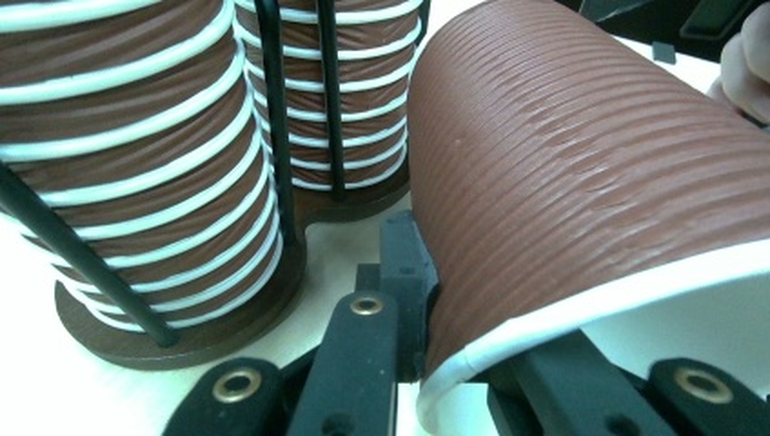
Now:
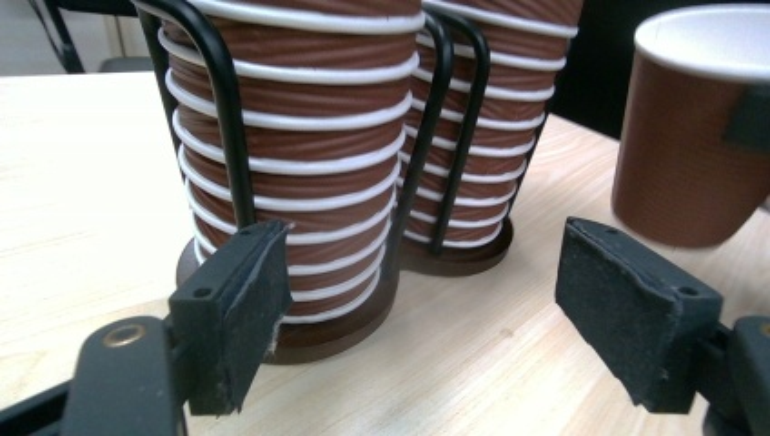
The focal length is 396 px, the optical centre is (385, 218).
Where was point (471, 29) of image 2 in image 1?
out of view
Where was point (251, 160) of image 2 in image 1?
[54, 197]
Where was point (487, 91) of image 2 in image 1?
[339, 19]
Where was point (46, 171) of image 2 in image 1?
out of view
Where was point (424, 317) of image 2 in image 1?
[339, 269]
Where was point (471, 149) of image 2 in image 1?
[342, 89]
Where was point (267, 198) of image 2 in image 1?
[99, 227]
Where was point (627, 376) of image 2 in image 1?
on the gripper
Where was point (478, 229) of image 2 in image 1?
[379, 164]
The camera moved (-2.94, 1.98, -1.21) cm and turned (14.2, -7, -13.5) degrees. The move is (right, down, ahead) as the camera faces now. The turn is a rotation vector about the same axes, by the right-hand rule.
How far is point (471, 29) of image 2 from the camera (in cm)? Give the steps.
In image 1: out of view, so can't triangulate
Depth ≈ 15.8 cm
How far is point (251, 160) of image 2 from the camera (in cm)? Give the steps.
In image 1: (54, 197)
Lens distortion: small
Without the rotation = (54, 197) rotated by (-14.2, 7, 13.5) degrees = (132, 228)
Shift in x = 132 - 251 = -119 px
Pixels from centre = 132 - 385 = -253 px
Depth = (focal length × move right - pixels from centre × move ahead) / shift = (396 × (-2.94) - (-253) × (-1.21)) / (-119) = (-1164.24 - 306.13) / (-119) = -1470.37 / (-119) = 12.4 cm
